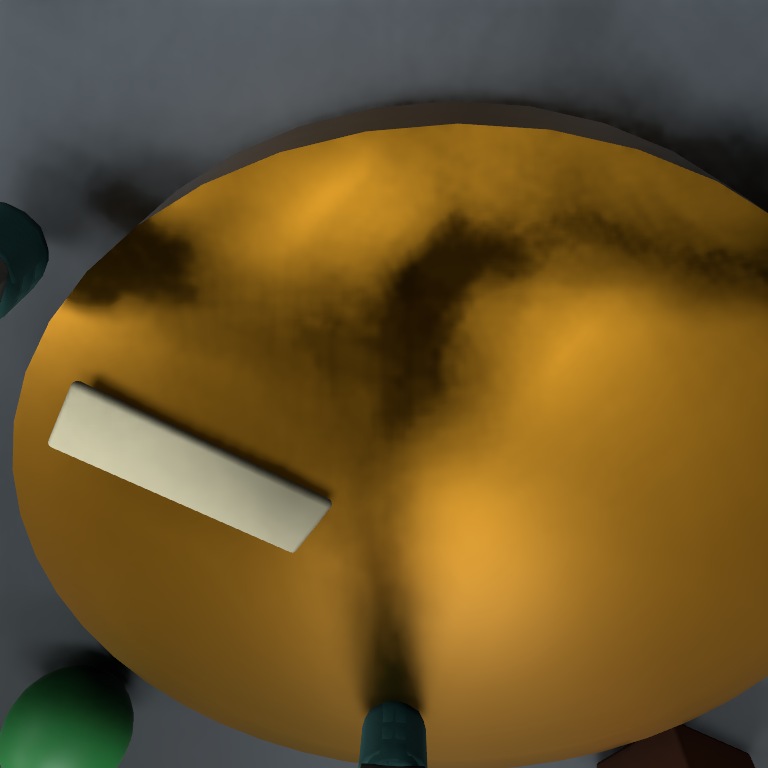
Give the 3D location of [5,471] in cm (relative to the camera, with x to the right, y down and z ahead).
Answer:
(-12.9, 3.0, 21.2)

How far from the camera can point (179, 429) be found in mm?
148

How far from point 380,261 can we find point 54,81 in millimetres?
90

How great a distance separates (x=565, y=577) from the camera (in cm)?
17.3

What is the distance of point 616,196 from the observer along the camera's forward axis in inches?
4.69

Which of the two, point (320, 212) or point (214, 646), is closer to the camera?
point (320, 212)

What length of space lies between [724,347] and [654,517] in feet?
0.16

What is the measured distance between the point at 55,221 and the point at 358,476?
10.3 cm

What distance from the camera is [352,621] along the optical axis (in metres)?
0.19

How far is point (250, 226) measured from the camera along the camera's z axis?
0.410ft

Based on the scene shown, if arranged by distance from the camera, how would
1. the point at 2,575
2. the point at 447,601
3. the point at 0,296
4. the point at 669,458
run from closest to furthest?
1. the point at 0,296
2. the point at 669,458
3. the point at 447,601
4. the point at 2,575

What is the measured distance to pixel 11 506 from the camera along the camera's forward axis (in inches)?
8.69

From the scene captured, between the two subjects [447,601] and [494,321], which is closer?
[494,321]

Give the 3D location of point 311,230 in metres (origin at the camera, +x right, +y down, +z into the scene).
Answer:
(-0.014, -0.031, 0.124)

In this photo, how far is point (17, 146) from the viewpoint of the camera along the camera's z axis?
0.15 m

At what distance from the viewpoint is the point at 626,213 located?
0.395 ft

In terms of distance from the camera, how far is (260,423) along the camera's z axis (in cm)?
14.9

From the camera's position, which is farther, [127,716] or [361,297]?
[127,716]

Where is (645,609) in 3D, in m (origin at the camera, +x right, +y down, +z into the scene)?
(0.076, 0.065, 0.180)

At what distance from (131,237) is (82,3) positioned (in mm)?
54

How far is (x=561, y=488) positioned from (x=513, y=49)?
0.10m

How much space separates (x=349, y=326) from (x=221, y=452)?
1.81 inches

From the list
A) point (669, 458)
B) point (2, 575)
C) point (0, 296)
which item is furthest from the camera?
point (2, 575)
